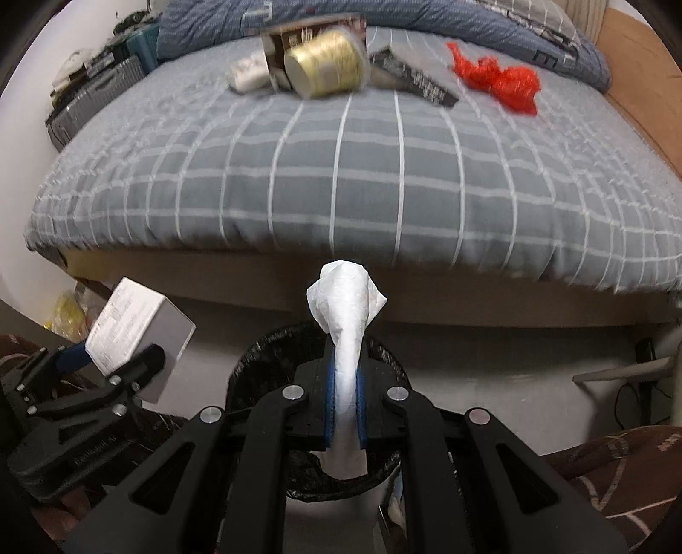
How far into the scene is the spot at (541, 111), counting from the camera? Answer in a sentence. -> Measured from the camera, the spot at (541, 111) is 26.7 centimetres away.
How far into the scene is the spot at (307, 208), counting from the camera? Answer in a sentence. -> Measured from the camera, the spot at (307, 208) is 18.8 centimetres away.
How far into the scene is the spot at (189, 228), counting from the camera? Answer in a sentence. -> Measured from the camera, the spot at (189, 228) is 20.0 centimetres away.
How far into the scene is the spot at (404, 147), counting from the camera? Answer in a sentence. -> Measured from the camera, the spot at (404, 147) is 18.3 centimetres away.
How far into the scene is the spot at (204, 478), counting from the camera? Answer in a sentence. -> Measured from the camera, the spot at (204, 478) is 3.9 centimetres away.
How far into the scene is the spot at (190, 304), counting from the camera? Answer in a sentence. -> Measured from the camera, the spot at (190, 304) is 69.1 centimetres away.
